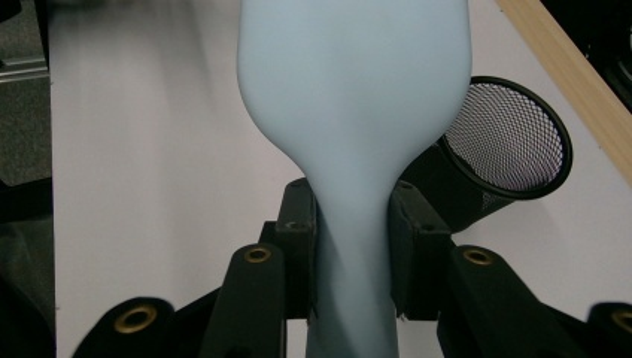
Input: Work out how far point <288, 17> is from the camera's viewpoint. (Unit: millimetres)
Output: 73 mm
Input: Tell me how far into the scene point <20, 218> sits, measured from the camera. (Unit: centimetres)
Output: 39.6 cm
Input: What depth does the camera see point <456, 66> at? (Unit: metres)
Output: 0.077 m
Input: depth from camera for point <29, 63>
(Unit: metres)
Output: 1.055 m
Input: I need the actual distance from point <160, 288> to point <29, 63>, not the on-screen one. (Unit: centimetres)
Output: 124.9 cm
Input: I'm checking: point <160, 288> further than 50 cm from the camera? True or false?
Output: false
